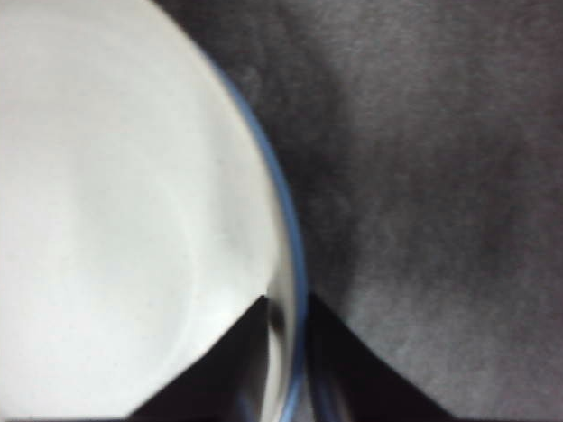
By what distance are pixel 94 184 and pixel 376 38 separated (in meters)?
0.111

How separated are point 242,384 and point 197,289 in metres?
0.069

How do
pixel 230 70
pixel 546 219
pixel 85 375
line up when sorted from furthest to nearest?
pixel 85 375
pixel 230 70
pixel 546 219

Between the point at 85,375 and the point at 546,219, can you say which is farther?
the point at 85,375

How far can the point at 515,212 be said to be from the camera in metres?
0.117

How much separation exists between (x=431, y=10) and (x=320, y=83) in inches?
1.48

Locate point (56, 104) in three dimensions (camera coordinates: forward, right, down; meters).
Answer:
(0.151, -0.083, -0.039)

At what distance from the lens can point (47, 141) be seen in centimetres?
15.5

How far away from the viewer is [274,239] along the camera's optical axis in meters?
0.130

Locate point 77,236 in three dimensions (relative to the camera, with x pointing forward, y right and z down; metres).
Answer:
(0.157, -0.078, 0.010)

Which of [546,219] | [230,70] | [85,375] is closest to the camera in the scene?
[546,219]

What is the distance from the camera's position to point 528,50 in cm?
11.2

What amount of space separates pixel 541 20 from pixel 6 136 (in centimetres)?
18.5

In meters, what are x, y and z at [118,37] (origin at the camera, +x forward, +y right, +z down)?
(0.139, -0.055, -0.059)

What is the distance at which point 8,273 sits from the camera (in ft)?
0.547

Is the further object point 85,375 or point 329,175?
point 85,375

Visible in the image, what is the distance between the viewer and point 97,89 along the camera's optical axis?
146mm

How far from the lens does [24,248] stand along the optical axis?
0.537 ft

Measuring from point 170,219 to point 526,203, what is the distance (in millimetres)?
113

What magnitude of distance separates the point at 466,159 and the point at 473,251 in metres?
0.027

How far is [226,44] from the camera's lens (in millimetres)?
137

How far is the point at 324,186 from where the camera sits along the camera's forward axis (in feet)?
0.434
